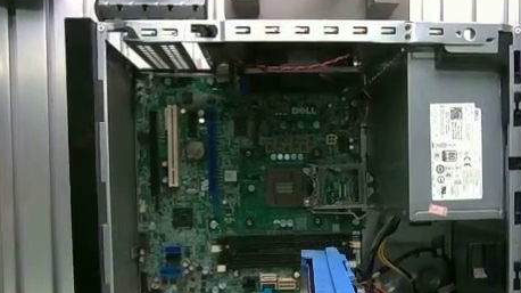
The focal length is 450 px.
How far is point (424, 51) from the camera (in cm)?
35.5
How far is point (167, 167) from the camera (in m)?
0.47
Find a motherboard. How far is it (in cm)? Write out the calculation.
Location: (253, 179)
Edges: (138, 186), (369, 180)
Size in pixels = √((369 - 138)² + (186 - 180)²) = 231 px
Physical size ≈ 24.5 cm
Depth = focal length · physical size / size in pixels = 450 · 24.5 / 231 = 47.7 cm
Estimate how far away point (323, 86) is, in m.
0.47
